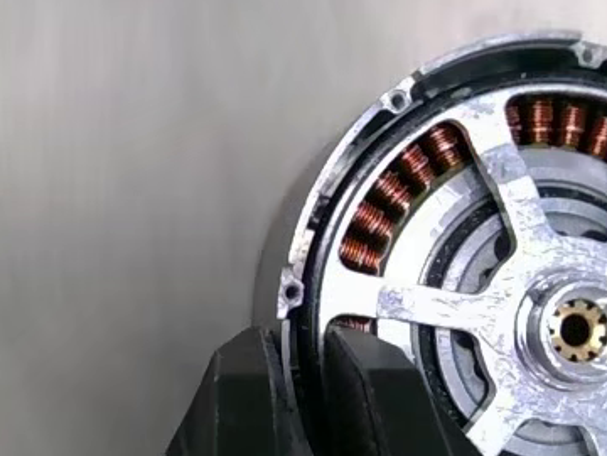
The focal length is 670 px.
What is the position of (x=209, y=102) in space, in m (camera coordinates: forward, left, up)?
(0.123, 0.017, 0.023)

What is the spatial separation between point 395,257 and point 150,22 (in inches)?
2.38

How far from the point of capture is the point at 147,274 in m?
0.11

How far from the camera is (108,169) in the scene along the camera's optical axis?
111 millimetres

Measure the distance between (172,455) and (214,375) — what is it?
1.1cm

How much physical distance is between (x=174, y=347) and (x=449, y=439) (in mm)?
55

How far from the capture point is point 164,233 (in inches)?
4.47

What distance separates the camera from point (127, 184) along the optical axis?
112 millimetres

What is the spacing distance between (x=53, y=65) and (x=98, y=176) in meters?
0.02

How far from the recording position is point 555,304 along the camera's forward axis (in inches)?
4.10

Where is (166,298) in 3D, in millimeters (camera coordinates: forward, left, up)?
(112, 23, -12)

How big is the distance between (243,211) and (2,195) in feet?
0.14

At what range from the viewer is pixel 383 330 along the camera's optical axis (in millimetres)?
103

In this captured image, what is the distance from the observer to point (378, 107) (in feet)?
0.35

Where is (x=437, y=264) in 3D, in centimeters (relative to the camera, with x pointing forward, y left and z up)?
(10.8, -2.1, -0.6)

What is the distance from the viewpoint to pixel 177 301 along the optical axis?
0.369 feet

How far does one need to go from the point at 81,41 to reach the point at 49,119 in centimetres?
1.6

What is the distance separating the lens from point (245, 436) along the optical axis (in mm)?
66
